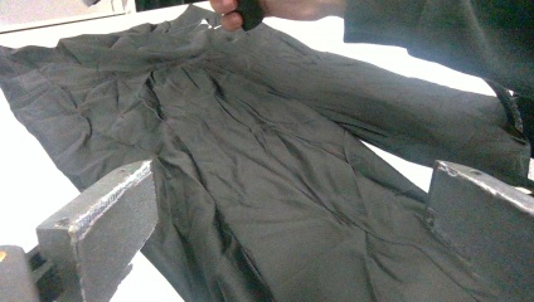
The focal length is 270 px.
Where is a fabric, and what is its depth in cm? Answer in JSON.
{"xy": [294, 223], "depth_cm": 18.1}
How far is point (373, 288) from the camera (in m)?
0.153
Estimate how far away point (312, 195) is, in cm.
20.0
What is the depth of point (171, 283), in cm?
14.3
